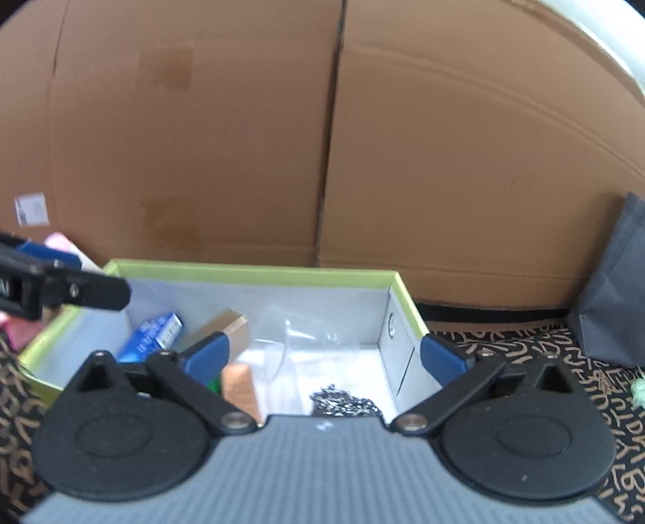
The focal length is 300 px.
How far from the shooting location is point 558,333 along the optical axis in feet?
1.138

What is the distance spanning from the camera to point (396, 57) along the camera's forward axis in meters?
0.224

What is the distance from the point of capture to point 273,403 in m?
0.227

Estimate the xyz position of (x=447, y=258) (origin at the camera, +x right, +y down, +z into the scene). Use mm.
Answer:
(145, -6, 317)

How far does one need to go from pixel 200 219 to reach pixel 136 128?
117 mm

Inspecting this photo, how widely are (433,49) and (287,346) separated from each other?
12.63 inches

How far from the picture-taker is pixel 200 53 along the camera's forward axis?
211 mm

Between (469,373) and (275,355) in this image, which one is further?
(275,355)

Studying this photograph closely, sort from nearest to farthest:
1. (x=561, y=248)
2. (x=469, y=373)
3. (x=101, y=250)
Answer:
1. (x=469, y=373)
2. (x=101, y=250)
3. (x=561, y=248)

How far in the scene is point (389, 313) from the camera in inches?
10.28

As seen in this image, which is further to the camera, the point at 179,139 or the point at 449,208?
the point at 449,208

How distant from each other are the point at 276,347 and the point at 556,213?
0.384 m

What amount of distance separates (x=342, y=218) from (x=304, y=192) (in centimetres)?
4.5

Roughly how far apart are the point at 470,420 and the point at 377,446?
0.021 meters

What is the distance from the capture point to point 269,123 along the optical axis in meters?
0.249

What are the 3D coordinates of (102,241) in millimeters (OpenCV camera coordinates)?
(-244, -25, 276)

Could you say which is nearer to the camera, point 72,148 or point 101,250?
point 72,148

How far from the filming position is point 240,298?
0.827 feet

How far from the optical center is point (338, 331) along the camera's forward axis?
0.903 feet

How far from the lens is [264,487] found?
0.039 meters

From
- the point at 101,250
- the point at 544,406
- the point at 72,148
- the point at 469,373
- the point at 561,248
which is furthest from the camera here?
the point at 561,248

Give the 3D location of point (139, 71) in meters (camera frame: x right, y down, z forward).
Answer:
(-0.173, -0.186, 0.208)

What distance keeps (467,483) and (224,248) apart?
0.291 m
